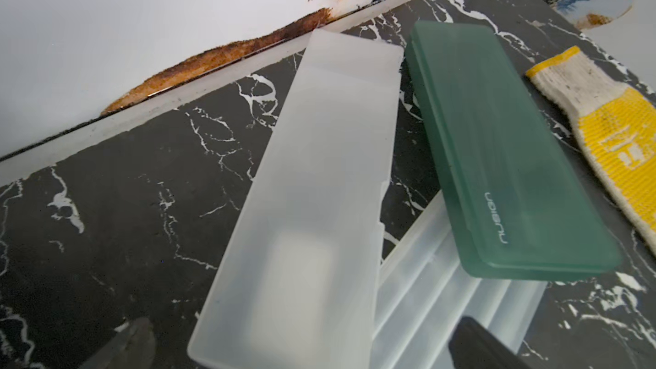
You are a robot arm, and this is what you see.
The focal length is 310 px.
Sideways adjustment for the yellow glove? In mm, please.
right: 298 mm
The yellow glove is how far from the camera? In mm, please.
~291 mm
